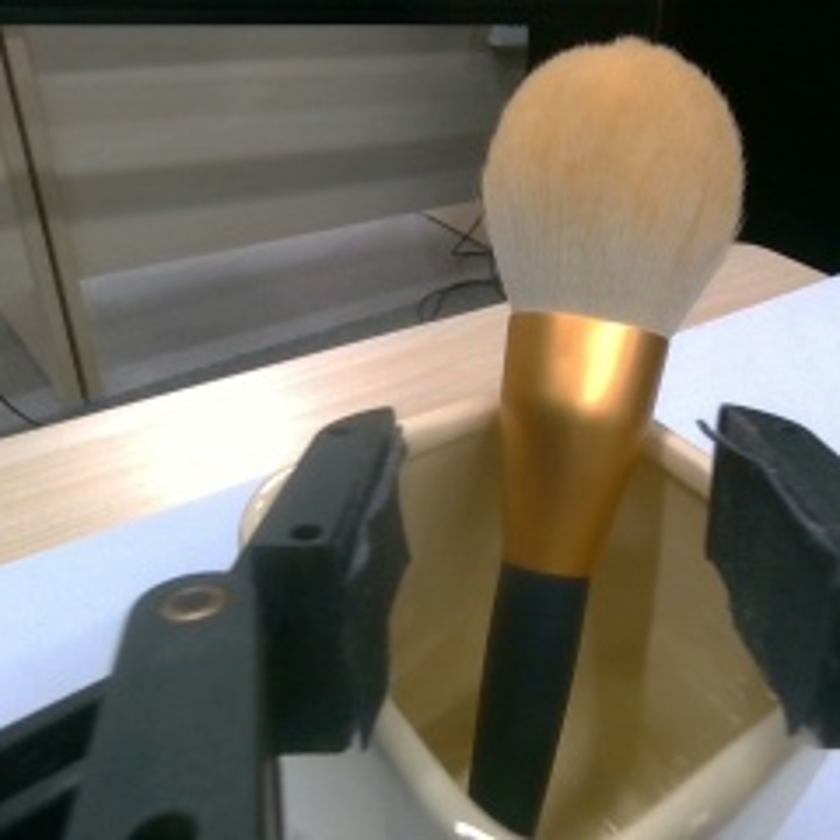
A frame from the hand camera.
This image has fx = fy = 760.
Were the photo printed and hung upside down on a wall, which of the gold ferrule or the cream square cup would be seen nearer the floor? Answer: the gold ferrule
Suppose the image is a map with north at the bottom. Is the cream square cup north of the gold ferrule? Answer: yes
